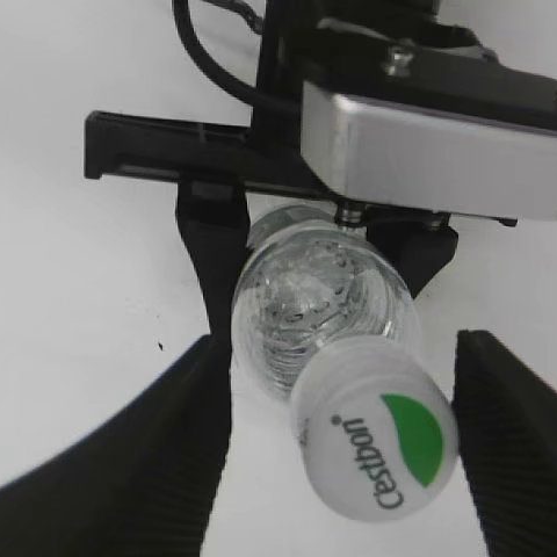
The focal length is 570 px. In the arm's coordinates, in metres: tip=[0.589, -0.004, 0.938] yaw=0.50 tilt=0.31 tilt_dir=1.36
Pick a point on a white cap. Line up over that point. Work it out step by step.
White cap: at (377, 446)
Where the gripper would land: (345, 376)
Error right in the picture ≈ 0.002 m
Error up in the picture ≈ -0.007 m
Picture right, in the arm's axes = (cos(yaw), sin(yaw)) = (cos(0.50), sin(0.50)) = (0.878, 0.479)
Picture up, in the arm's axes = (-sin(yaw), cos(yaw)) = (-0.479, 0.878)
Move = error right × picture right + error up × picture up = 0.002 × (0.878, 0.479) + (-0.007) × (-0.479, 0.878) = (0.005, -0.005) m
New position = tip + move = (0.589, -0.004) + (0.005, -0.005) = (0.594, -0.009) m
Distance to move = √(0.005² + (-0.005)²) = 0.007 m
Lined up before moving (within 0.02 m)? 0.007 < 0.02, so yes
